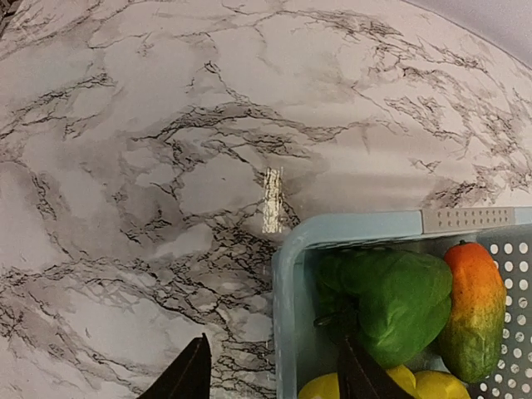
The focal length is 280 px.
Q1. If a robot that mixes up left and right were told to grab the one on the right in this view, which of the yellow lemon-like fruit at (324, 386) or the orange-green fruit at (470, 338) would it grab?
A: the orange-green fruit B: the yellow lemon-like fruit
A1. B

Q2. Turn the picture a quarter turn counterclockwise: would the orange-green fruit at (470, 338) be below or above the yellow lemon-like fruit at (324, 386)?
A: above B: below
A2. A

